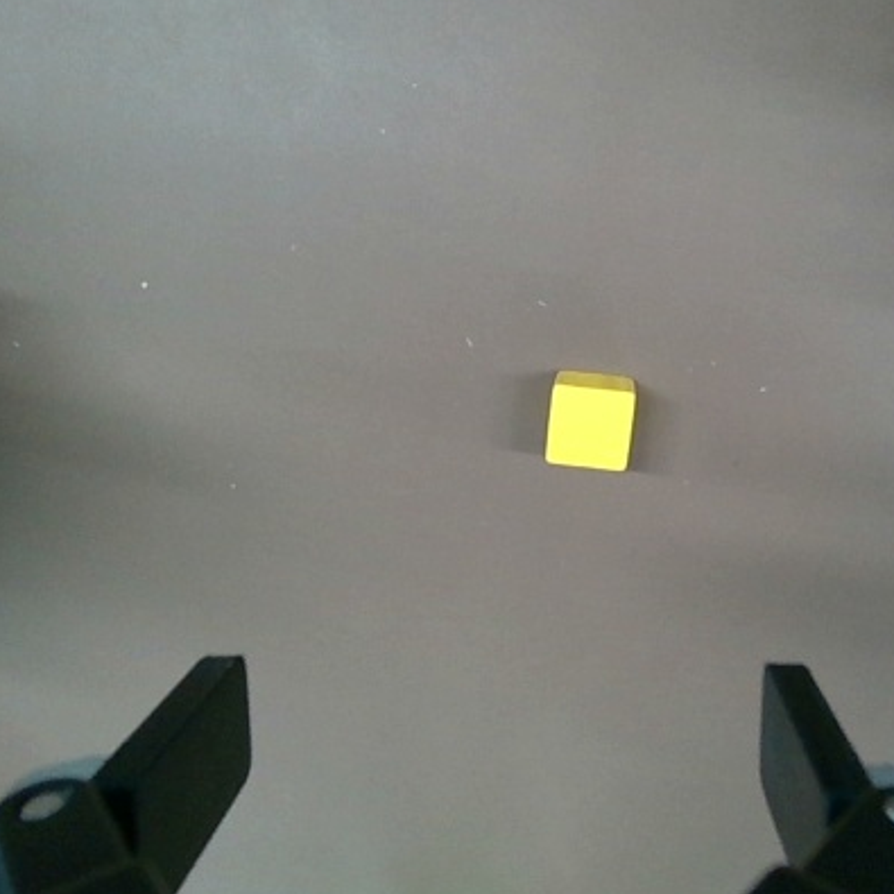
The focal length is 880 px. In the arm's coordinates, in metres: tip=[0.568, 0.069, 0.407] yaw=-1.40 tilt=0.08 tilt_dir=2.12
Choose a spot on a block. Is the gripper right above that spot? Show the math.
Block: at (589, 422)
Going straight down, the gripper lands at: (594, 366)
Gap right in the picture ~ -0.001 m
Gap up in the picture ~ -0.026 m
Picture right, in the arm's axes = (cos(yaw), sin(yaw)) = (cos(-1.40), sin(-1.40)) = (0.170, -0.985)
Picture up, in the arm's axes = (-sin(yaw), cos(yaw)) = (0.985, 0.170)
Move = gap right * picture right + gap up * picture up = -0.001 * (0.170, -0.985) + (-0.026) * (0.985, 0.170) = (-0.026, -0.003) m
Target = tip + move = (0.568, 0.069) + (-0.026, -0.003) = (0.542, 0.066) m
Length of the move = sqrt((-0.026)**2 + (-0.003)**2) = 0.026 m
Lined up (within 0.02 m)? 0.026 >= 0.02, so no
